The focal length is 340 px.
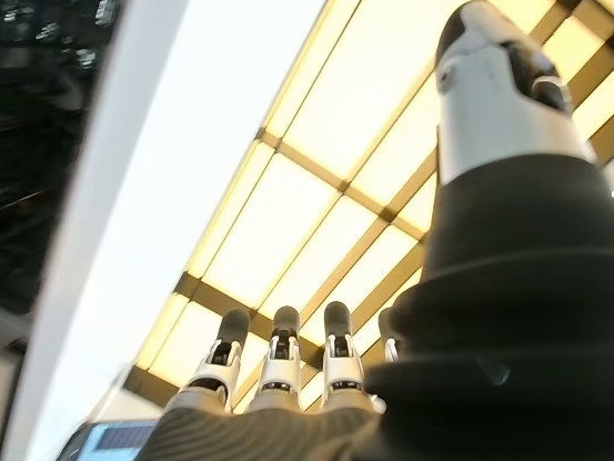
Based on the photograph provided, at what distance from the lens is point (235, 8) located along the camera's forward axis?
1.112 ft

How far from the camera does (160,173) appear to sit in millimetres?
406

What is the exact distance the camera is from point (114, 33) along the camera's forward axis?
0.908 feet

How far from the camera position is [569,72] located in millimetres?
776

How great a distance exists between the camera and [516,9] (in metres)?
0.730

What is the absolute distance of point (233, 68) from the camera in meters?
0.435
